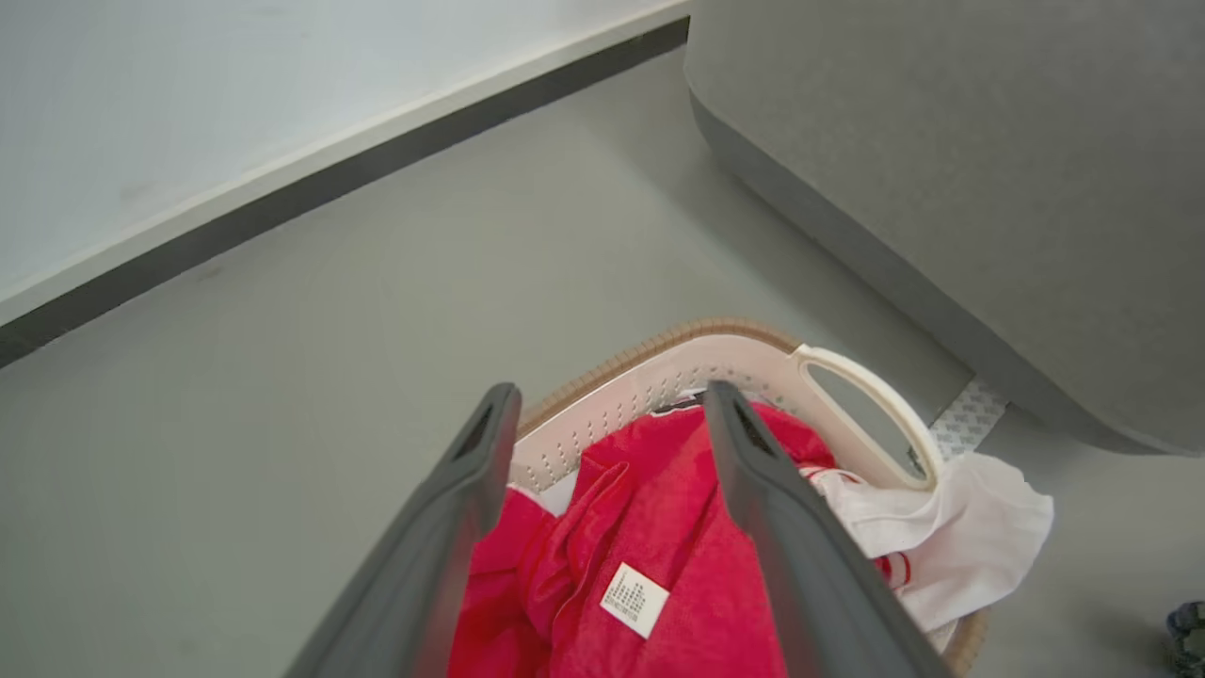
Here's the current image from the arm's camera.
How much is the width of the small white label?
[A] 1.3 inches
[B] 2.8 inches
[A]

the depth at the small white label?
[A] 32.6 inches
[B] 10.2 inches
[C] 58.3 inches
[D] 18.2 inches
[B]

